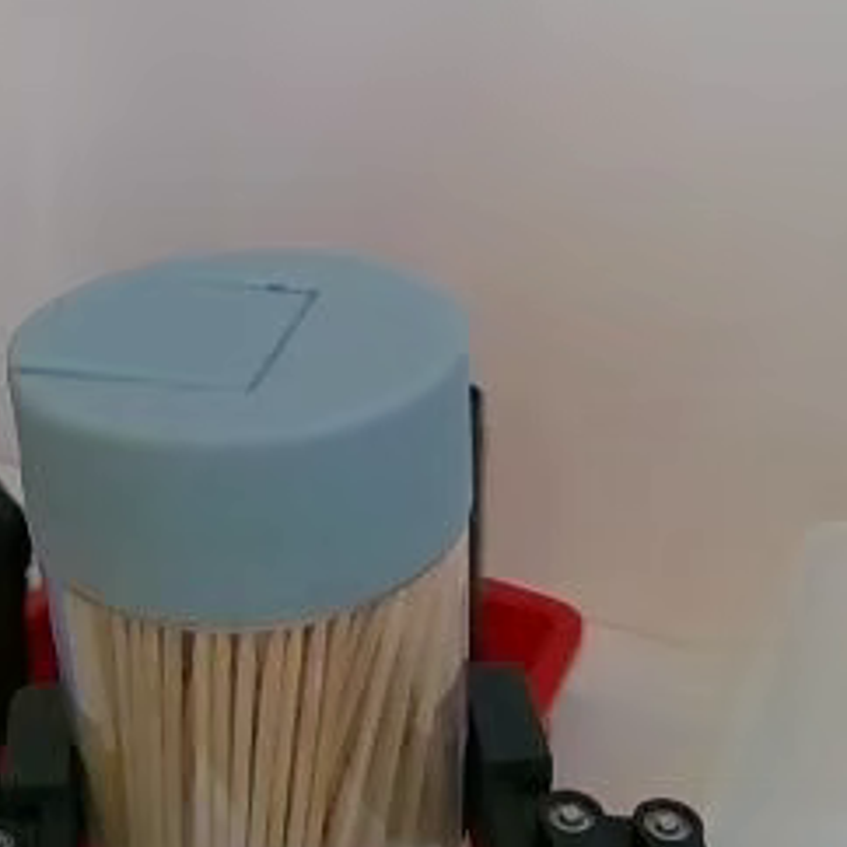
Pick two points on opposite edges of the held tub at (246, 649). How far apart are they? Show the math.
True span ~ 4.2 cm
Edge pixels: (57, 646), (469, 619)
Span in the image = sqrt((469 - 57)**2 + (646 - 619)**2) = 413 px
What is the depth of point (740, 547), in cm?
52.5
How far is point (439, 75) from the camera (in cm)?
51.0
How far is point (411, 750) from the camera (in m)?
0.137
